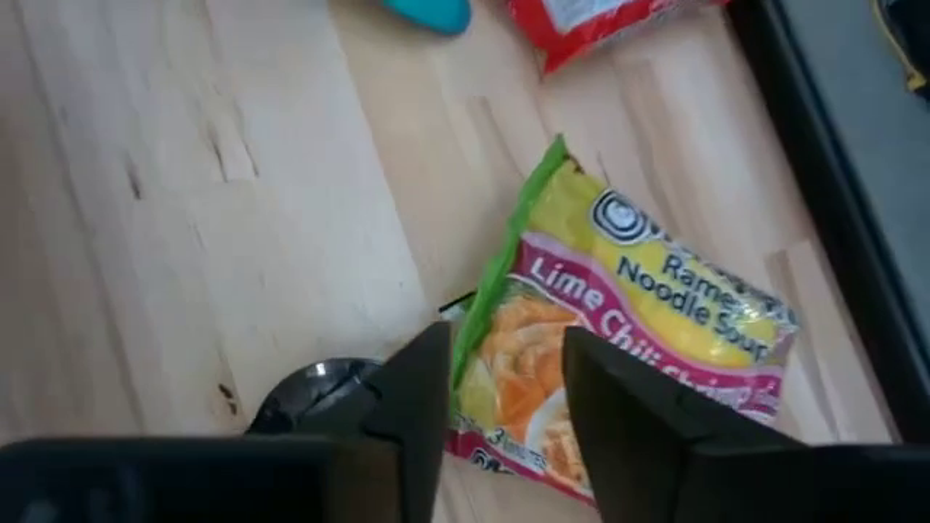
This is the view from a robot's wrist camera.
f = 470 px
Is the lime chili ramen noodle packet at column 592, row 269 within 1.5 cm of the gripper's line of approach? No.
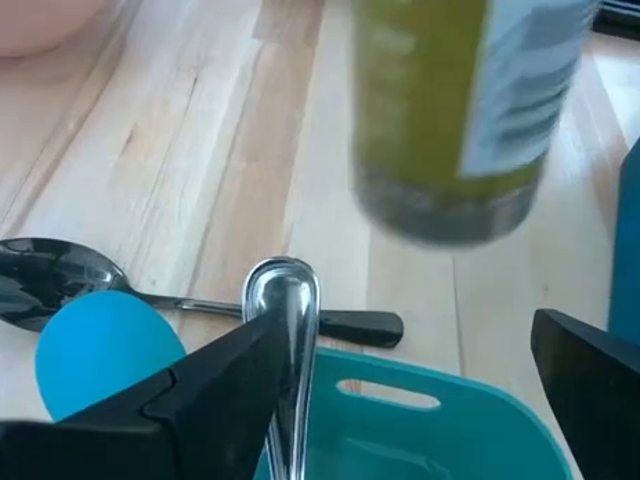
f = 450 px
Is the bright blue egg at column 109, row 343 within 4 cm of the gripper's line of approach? No.
